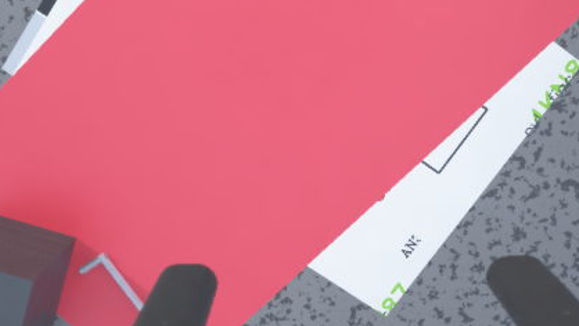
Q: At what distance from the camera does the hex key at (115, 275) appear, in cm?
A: Estimated at 39.7 cm.
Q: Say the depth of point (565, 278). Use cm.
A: 40.4 cm, roughly.
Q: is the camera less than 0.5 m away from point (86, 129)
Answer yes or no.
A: Yes.
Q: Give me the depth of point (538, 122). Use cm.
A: 37.9 cm.
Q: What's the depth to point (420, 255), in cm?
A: Approximately 39.9 cm.
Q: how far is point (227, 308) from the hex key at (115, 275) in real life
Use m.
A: 0.078 m
